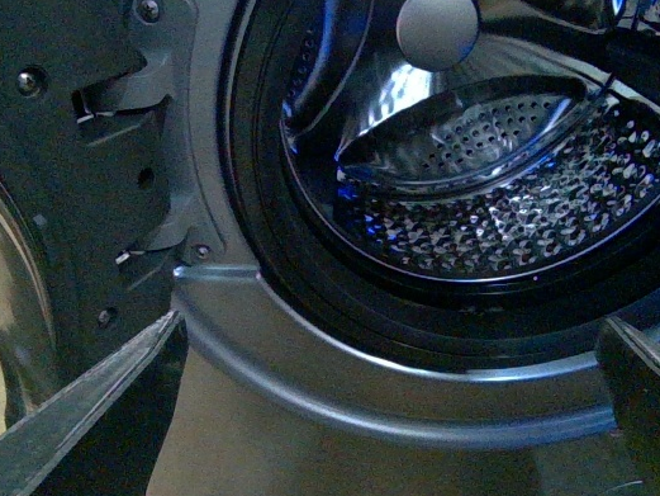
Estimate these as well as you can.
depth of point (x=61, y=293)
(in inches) Approximately 9.0 inches
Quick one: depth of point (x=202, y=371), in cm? Approximately 39.0 centimeters
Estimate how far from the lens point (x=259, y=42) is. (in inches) Approximately 10.2 inches
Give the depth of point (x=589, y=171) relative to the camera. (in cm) Approximately 69.5 centimeters
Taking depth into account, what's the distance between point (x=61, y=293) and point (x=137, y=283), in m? Approximately 0.053 meters
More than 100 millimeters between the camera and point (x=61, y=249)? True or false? True
